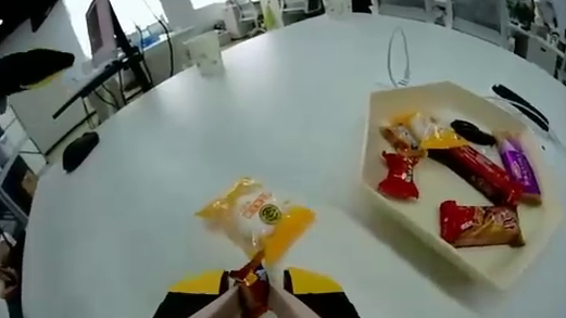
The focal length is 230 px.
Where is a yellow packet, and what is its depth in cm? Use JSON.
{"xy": [259, 221], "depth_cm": 14.3}
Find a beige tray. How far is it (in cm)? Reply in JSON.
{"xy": [440, 188], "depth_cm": 13.0}
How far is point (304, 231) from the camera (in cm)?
14.8
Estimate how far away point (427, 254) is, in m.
0.108
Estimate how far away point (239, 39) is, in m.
3.900
